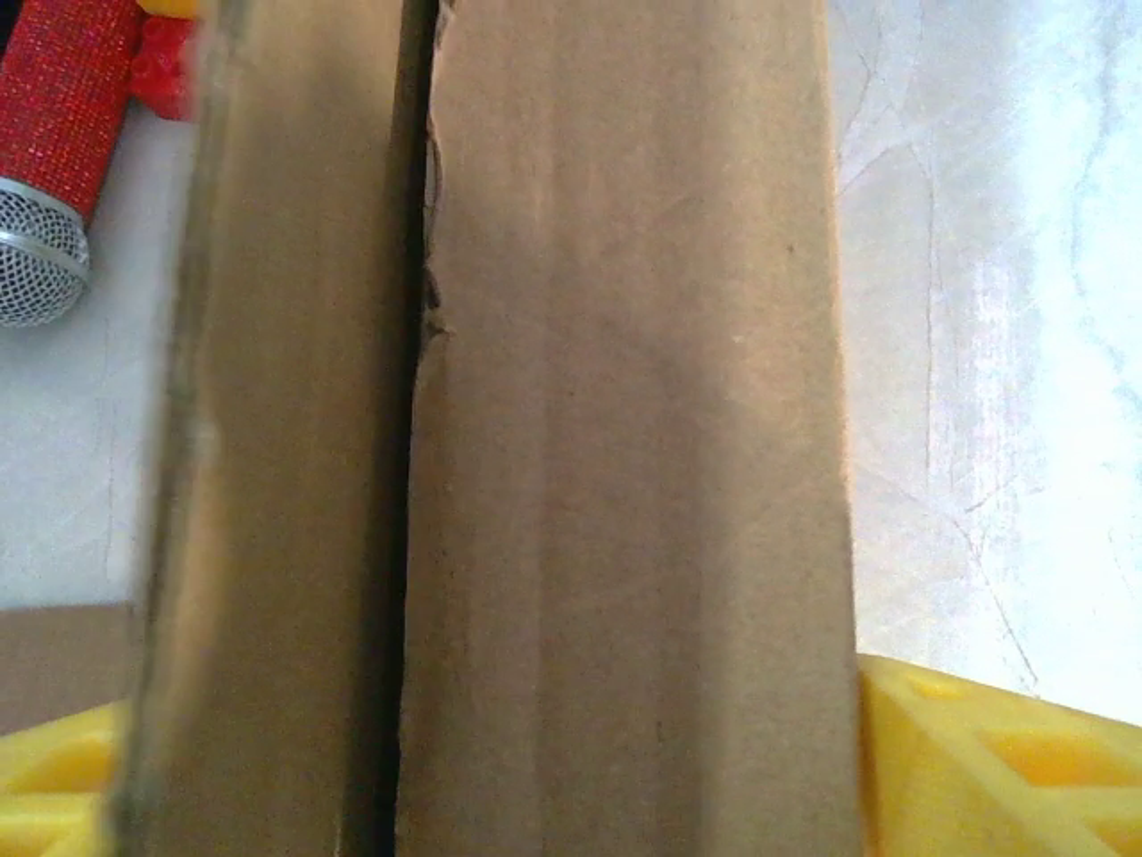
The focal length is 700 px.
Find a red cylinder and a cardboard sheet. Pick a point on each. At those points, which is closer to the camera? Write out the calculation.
Red cylinder: at (65, 66), depth ≈ 25.3 cm
Cardboard sheet: at (632, 668), depth ≈ 7.3 cm
Comparison: 7.3 < 25.3
Answer: cardboard sheet
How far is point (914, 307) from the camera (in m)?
0.23
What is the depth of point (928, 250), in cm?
23.8
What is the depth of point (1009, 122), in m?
0.24
